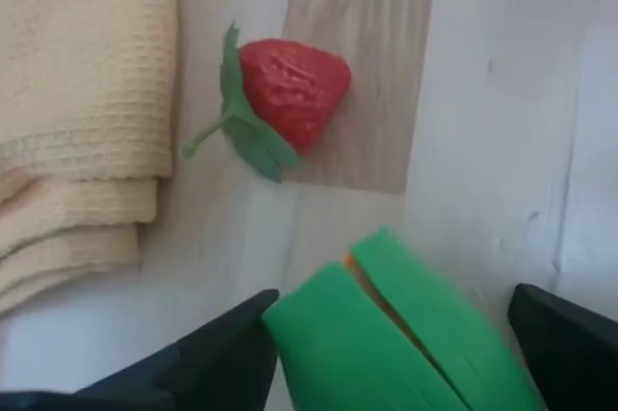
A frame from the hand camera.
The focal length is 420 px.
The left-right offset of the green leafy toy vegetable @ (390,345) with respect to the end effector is 0.5 cm to the left.
